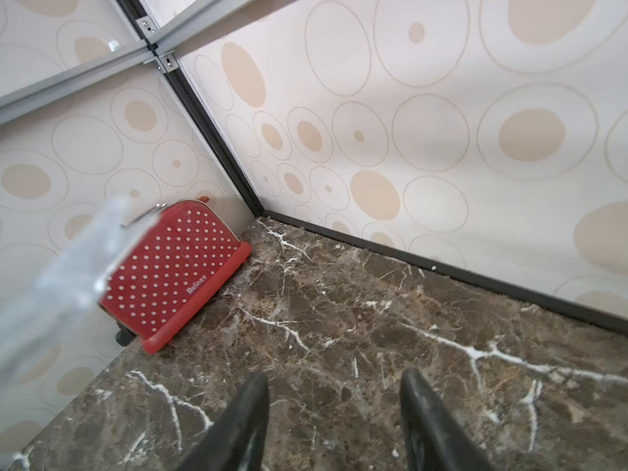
* **real distance the spot at pixel [25, 94] to the spot at pixel [468, 129]:** 0.679 m
* **viewer distance to the spot at pixel [468, 129]:** 0.297 m
* **depth at the spot at pixel [52, 78]:** 0.482 m
